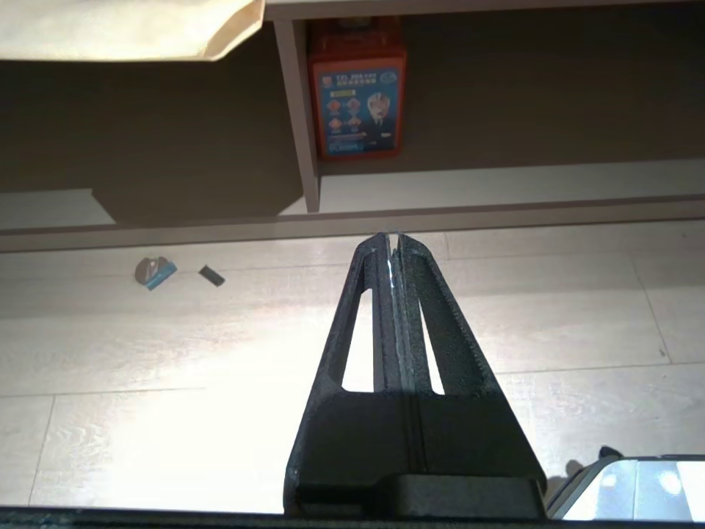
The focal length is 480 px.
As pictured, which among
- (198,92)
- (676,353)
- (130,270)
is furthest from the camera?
(198,92)

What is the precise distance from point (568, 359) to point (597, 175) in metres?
0.304

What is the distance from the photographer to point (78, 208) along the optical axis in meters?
0.780

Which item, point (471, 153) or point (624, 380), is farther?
point (471, 153)

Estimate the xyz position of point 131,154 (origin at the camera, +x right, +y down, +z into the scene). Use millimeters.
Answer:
(-382, -190, 825)

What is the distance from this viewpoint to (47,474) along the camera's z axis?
0.662 metres

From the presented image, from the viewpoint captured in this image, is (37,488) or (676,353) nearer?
(37,488)

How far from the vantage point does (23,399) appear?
71.3 centimetres

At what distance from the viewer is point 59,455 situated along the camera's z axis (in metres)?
0.674

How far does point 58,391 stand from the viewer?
2.351ft

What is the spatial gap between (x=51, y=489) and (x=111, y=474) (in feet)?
0.270

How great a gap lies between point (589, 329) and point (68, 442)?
795 millimetres

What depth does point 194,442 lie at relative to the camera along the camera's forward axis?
67.6 centimetres

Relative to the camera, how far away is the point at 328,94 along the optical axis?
0.693 metres

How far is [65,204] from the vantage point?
78.4 cm

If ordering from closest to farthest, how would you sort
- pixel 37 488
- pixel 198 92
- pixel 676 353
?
pixel 37 488
pixel 676 353
pixel 198 92

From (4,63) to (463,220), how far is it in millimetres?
927

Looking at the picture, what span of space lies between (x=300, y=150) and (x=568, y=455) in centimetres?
55.6

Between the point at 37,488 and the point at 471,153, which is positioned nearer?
the point at 37,488

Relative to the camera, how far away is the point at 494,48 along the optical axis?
2.999 ft

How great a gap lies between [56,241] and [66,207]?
0.062 metres

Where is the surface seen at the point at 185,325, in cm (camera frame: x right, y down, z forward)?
(-26.5, 9.6, 75.9)

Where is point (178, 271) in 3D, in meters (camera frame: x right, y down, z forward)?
(-0.291, 0.011, 0.804)
